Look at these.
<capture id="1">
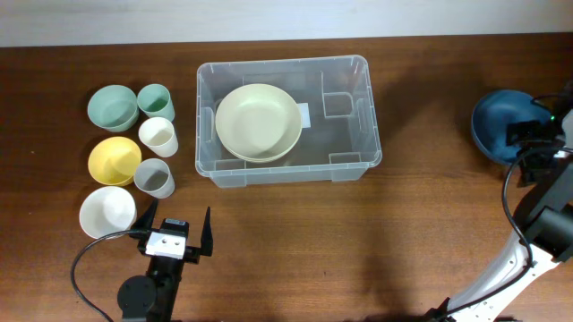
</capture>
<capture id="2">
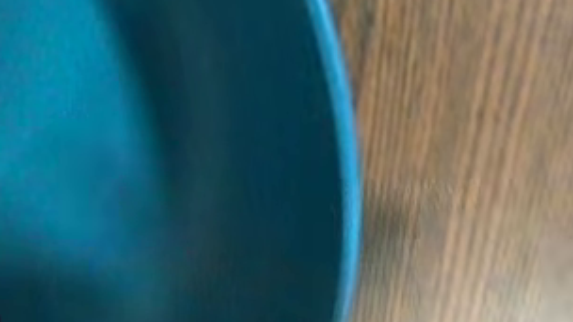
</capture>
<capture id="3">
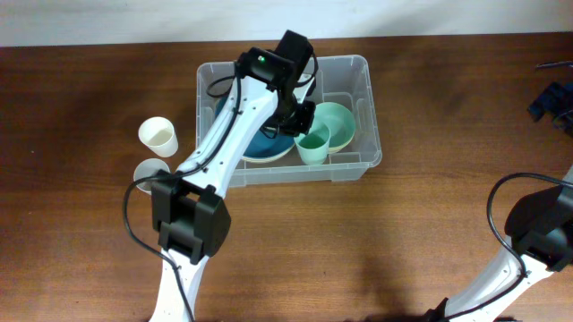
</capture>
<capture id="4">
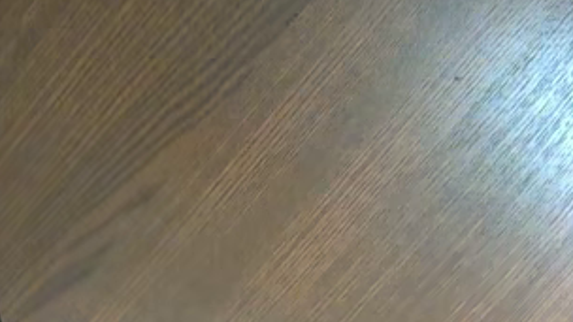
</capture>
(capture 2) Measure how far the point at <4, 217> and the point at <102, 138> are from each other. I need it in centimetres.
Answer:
About 3.0cm
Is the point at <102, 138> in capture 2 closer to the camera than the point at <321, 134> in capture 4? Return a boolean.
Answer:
True
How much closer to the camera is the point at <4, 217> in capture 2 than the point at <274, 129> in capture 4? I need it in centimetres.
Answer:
16.6cm
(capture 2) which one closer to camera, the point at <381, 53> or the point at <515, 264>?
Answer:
The point at <381, 53>
